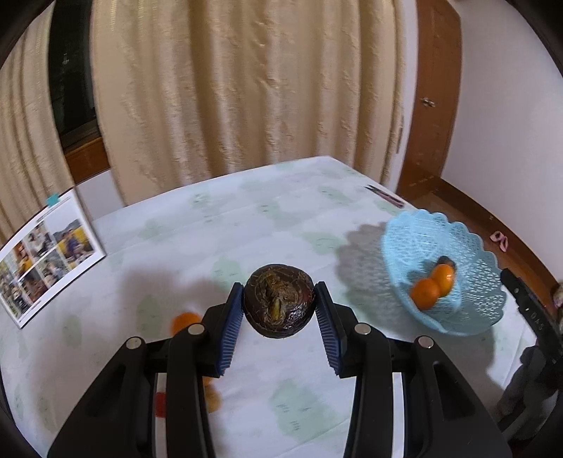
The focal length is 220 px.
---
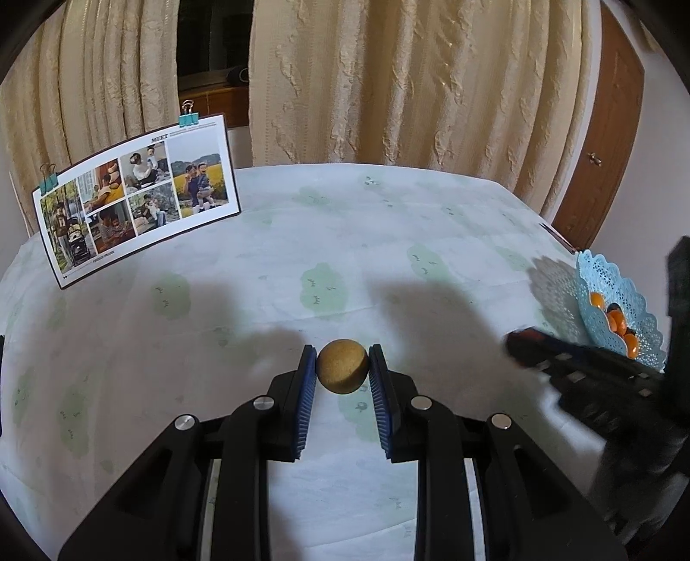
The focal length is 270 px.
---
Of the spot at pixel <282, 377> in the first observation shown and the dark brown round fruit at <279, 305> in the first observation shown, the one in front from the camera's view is the dark brown round fruit at <279, 305> in the first observation shown.
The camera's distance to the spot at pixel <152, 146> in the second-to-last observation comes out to 52 centimeters.
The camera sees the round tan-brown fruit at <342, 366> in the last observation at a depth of 11 centimeters.
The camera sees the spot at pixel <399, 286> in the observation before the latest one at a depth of 20 centimeters.
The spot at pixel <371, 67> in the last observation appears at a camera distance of 51 centimeters.
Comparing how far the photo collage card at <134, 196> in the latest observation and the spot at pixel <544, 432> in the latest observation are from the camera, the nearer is the spot at pixel <544, 432> in the latest observation.
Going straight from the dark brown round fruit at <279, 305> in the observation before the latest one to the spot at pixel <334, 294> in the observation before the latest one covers 18 centimeters.
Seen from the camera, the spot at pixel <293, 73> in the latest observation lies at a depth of 47 centimeters.
